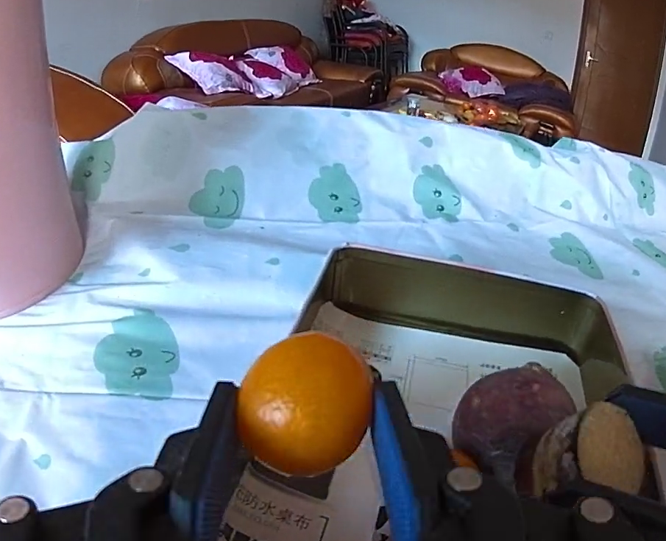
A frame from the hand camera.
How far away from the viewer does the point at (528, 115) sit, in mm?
About 3045 millimeters from the camera.
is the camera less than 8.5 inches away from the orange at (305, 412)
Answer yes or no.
yes
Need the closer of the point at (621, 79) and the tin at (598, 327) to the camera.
The tin at (598, 327) is closer to the camera.
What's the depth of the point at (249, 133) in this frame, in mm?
377 millimeters.
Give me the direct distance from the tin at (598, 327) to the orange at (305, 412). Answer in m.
Close to 0.177 meters.
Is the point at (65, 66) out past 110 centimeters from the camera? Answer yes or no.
yes
